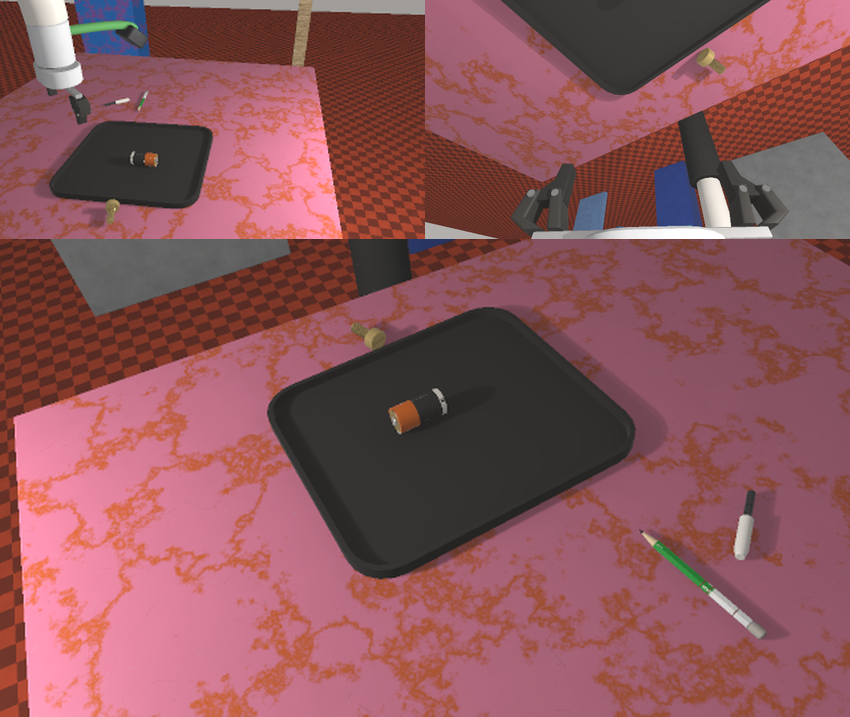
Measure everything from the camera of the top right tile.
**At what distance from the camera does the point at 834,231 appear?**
The distance from the camera to the point at 834,231 is 40.5 inches.

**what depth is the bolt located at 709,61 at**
In this image, the depth of the bolt located at 709,61 is roughly 9.7 inches.

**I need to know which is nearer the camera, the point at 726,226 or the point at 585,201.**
Of the point at 726,226 and the point at 585,201, nearest the camera position is the point at 726,226.

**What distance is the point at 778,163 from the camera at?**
The range from the camera to the point at 778,163 is 54.3 inches.

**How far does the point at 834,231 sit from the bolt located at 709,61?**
The Euclidean distance from the bolt located at 709,61 to the point at 834,231 measures 56.4 inches.

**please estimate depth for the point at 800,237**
The camera sees the point at 800,237 at a depth of 43.0 inches.

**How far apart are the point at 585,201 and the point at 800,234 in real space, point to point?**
Taking depth into account, the point at 585,201 and the point at 800,234 are 73.8 inches apart.

